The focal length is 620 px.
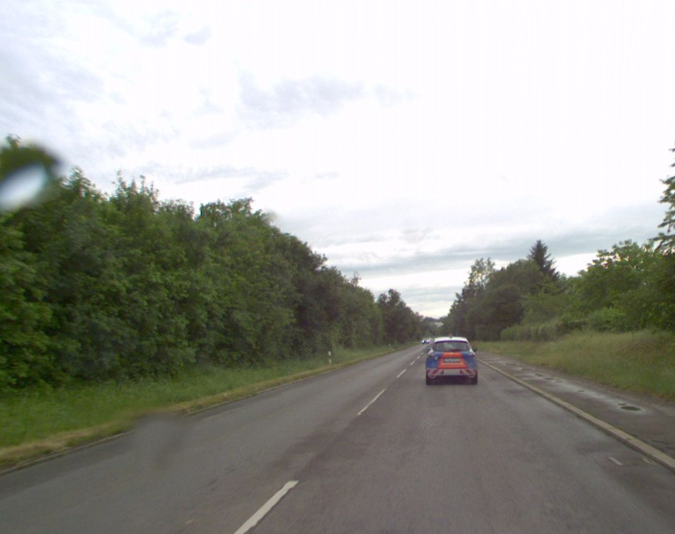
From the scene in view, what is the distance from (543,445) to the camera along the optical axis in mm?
8204

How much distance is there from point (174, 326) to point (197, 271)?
3051 millimetres

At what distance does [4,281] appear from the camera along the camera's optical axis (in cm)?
1624

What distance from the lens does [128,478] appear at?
26.0ft

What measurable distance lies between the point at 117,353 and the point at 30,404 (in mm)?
5585

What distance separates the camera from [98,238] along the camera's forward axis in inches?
835

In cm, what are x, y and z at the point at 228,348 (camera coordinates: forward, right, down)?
(3118, -505, 403)

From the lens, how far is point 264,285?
109 ft

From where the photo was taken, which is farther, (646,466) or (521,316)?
(521,316)

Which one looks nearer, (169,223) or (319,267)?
(169,223)

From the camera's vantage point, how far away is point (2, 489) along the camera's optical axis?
7.97 m

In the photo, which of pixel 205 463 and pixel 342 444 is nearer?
pixel 205 463

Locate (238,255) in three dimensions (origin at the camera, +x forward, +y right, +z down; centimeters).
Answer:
(3835, -551, -50)

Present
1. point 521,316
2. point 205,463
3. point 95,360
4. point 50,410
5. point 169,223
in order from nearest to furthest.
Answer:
point 205,463, point 50,410, point 95,360, point 169,223, point 521,316

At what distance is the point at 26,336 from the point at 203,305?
39.4ft

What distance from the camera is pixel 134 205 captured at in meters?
23.3

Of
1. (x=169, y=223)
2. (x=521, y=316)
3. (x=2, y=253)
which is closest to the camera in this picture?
(x=2, y=253)

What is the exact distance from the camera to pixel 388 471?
6978 mm

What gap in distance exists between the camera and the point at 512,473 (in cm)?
656

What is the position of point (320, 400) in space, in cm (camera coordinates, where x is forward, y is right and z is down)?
(1660, -35, 355)

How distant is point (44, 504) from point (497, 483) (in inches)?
186

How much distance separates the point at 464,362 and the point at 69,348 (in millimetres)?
11547

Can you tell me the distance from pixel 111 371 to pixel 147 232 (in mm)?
4991
